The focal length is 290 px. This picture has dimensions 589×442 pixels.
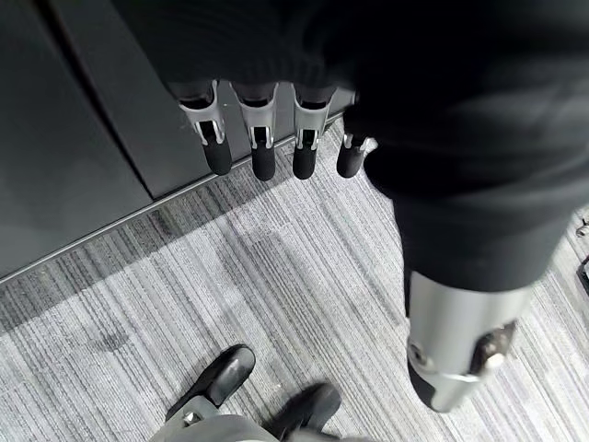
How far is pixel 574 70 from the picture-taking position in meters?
0.044

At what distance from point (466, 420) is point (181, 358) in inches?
26.28

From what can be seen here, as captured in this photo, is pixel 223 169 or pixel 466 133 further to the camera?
pixel 223 169

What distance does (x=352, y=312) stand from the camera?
659mm

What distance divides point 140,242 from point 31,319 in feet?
0.721

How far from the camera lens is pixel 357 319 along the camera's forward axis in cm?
66.0

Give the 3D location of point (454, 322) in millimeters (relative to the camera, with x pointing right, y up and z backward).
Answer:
(45, -25, -84)

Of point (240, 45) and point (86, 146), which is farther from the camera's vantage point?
point (86, 146)

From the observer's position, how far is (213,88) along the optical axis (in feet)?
0.348

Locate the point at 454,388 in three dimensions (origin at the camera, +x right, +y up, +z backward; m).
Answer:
(0.051, -0.050, -0.096)

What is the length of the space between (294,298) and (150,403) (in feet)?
1.089

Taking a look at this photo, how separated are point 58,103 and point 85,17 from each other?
56 millimetres

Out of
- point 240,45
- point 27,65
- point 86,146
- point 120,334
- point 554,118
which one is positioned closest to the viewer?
point 554,118

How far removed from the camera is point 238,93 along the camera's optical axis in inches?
4.91

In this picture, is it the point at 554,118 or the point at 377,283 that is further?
the point at 377,283

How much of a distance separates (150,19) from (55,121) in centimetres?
15.1

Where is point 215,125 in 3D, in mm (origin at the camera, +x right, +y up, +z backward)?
(-39, 51, -131)

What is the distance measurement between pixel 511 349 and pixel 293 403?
59.2cm

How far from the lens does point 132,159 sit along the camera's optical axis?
0.813 feet

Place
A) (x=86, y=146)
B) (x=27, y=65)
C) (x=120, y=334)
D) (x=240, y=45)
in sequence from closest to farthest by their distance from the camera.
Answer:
(x=240, y=45), (x=27, y=65), (x=86, y=146), (x=120, y=334)

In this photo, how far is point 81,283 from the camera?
21.17 inches

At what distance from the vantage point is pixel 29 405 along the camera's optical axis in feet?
1.619

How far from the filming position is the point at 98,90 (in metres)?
0.168
